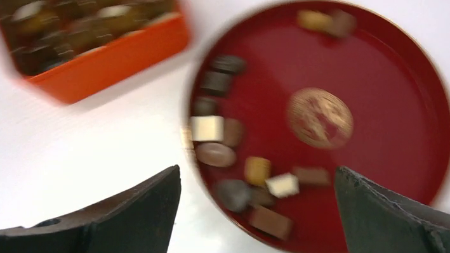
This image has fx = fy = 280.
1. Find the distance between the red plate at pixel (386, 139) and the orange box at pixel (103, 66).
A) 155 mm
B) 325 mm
B
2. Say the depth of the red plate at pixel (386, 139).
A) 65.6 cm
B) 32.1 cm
B
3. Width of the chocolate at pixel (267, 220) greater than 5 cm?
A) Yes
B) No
B
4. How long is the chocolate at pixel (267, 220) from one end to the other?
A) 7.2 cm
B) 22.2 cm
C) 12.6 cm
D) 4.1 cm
D
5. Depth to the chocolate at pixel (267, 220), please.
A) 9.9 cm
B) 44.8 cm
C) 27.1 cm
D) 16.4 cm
C
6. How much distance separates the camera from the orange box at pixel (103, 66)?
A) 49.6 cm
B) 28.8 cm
B
